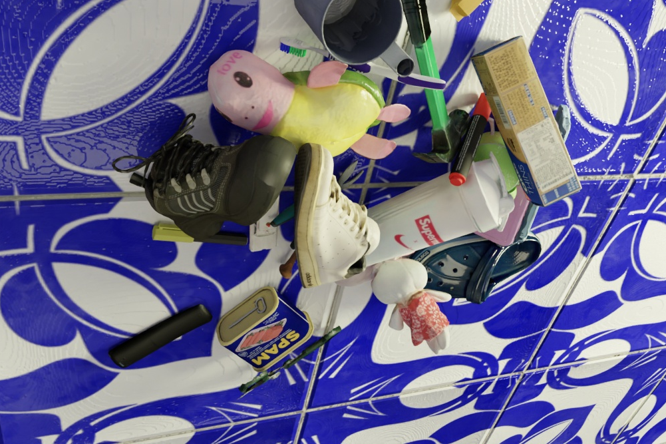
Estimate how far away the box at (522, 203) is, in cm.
89.7
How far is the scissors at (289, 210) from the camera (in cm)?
80.3
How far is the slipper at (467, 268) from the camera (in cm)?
95.7
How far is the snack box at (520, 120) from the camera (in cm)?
76.2
